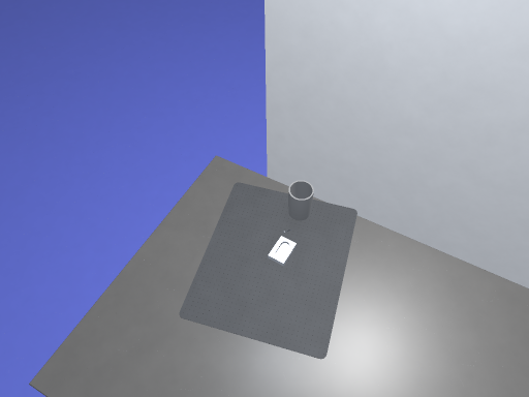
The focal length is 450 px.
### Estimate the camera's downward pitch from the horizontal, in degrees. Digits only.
54

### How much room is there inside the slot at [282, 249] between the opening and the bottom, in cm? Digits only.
0.9

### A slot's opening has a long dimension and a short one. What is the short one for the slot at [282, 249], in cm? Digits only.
2.2

